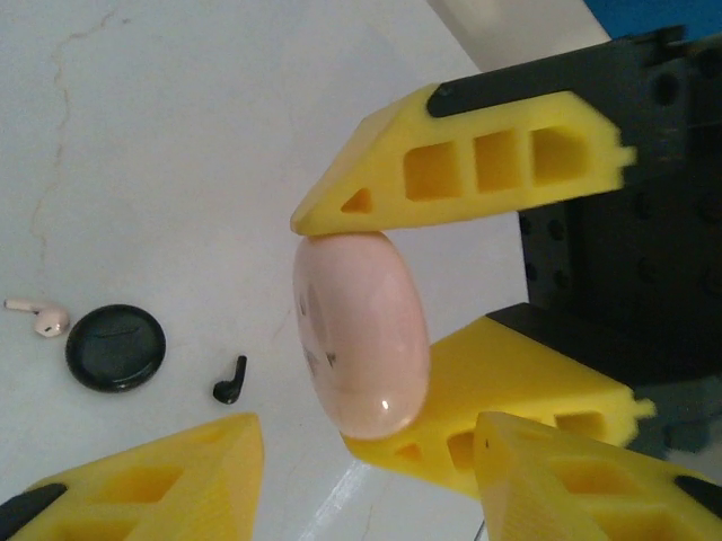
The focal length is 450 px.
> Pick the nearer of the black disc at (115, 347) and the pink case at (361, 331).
The pink case
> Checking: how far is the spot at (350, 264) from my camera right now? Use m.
0.083 m
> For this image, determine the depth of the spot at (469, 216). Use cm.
8.6 cm
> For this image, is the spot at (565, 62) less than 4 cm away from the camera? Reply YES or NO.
NO
